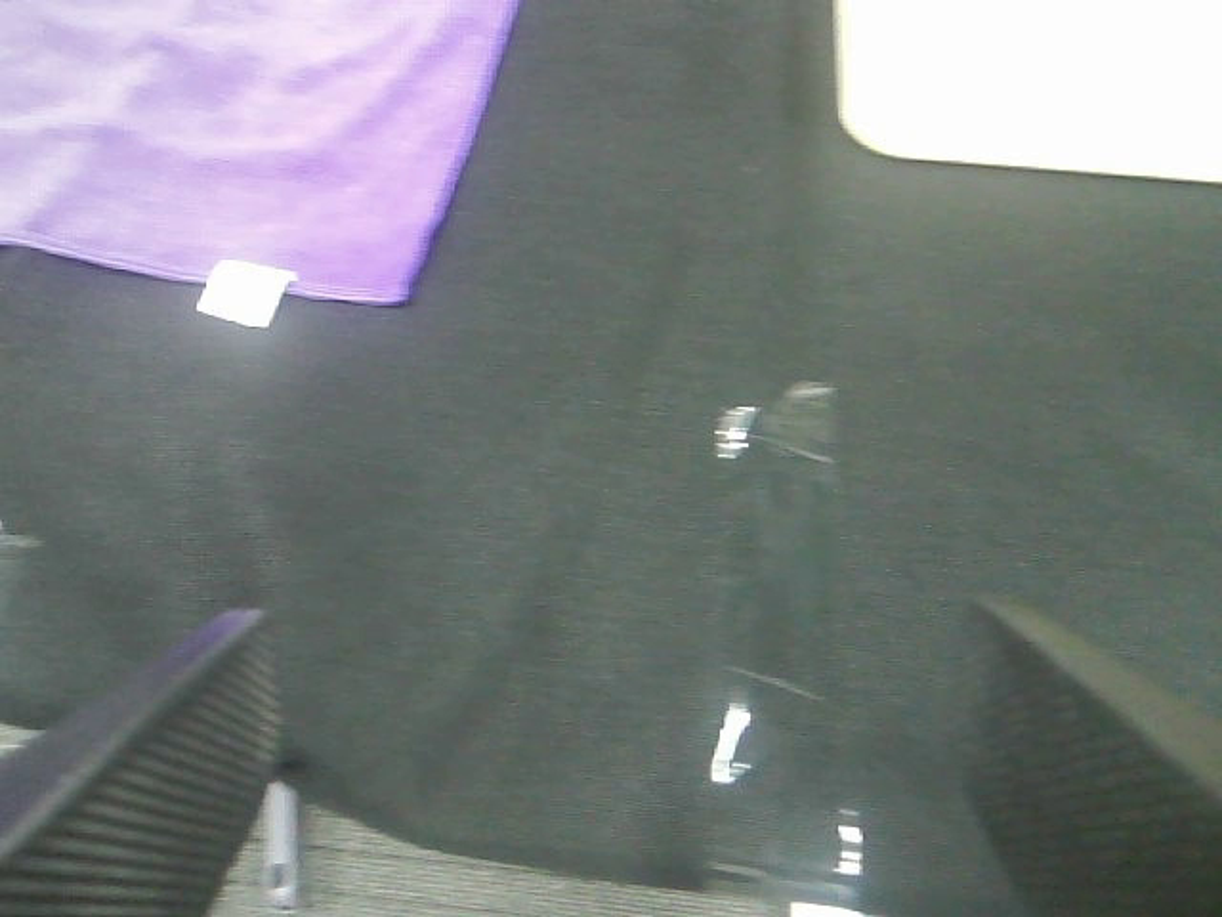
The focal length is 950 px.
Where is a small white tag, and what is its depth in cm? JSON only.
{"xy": [245, 291], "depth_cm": 41.9}
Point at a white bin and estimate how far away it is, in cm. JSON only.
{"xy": [1030, 75], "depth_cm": 50.9}
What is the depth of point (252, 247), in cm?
43.3
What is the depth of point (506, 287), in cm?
42.4
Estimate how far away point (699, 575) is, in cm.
35.2
